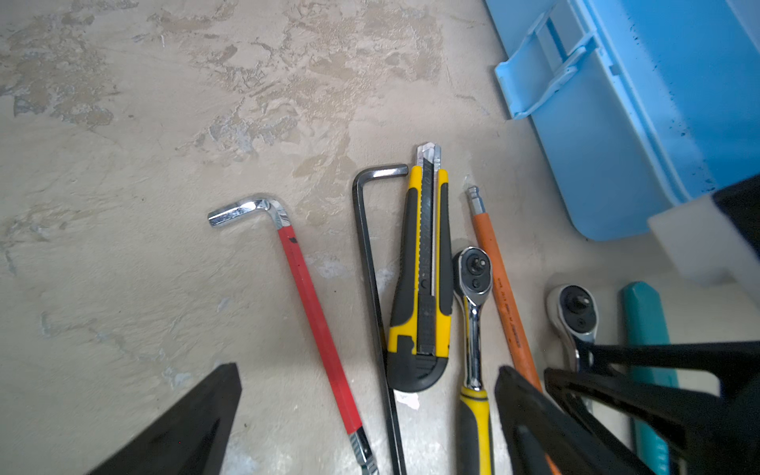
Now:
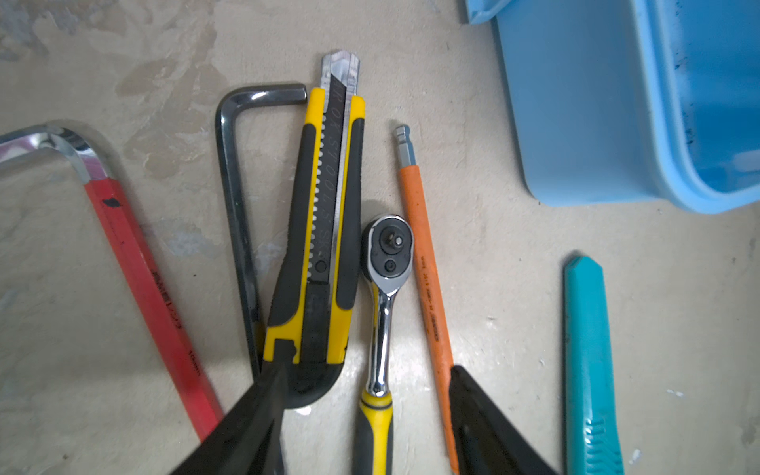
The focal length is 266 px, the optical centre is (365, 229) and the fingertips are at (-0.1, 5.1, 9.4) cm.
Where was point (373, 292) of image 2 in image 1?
[463, 306]
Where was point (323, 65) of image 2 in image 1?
[417, 151]
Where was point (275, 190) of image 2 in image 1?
[387, 233]
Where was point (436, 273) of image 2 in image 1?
[511, 291]
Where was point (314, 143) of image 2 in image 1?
[416, 200]
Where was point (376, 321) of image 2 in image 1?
[468, 331]
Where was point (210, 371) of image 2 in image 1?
[344, 365]
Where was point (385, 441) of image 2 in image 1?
[486, 429]
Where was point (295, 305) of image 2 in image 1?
[410, 310]
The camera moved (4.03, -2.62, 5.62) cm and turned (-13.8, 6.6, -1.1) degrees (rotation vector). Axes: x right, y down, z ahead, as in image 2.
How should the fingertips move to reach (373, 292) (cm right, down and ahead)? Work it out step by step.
Match in image 1: (463, 306)
Lens distortion: small
Corrected for the turn = (463, 306) rotated by (13.8, -6.6, 1.1) degrees = (426, 240)
Parallax in x = 426 − 373 = 53 px
Pixels from centre = 426 − 365 = 61 px
Depth = (focal length × move right − pixels from centre × move ahead) / parallax = (266 × 4.03 − 61 × 5.62) / 53 = (1071.98 − 342.82) / 53 = 729.16 / 53 = 13.8 cm
Right of the camera ≈ 0.4 cm
Down from the camera ≈ 3.0 cm
Offset = (right, down, depth) − fingertips = (0.4, 3.0, 13.8) − (-0.1, 5.1, 9.4) = (0.5, -2.1, 4.4) cm
Between the fingers? no
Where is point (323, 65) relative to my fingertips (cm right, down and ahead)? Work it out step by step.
Match in image 1: (417, 151)
Lens distortion: small
Corrected for the turn = (417, 151) rotated by (13.8, -6.6, 1.1) degrees = (392, 77)
Parallax in x = 392 − 323 = 69 px
Pixels from centre = 392 − 365 = 27 px
Depth = (focal length × move right − pixels from centre × move ahead) / parallax = (266 × 4.03 − 27 × 5.62) / 69 = (1071.98 − 151.74) / 69 = 920.24 / 69 = 13.3 cm
Right of the camera ≈ -2.1 cm
Down from the camera ≈ -7.7 cm
Offset = (right, down, depth) − fingertips = (-2.1, -7.7, 13.3) − (-0.1, 5.1, 9.4) = (-2.0, -12.8, 3.9) cm
Between the fingers? no
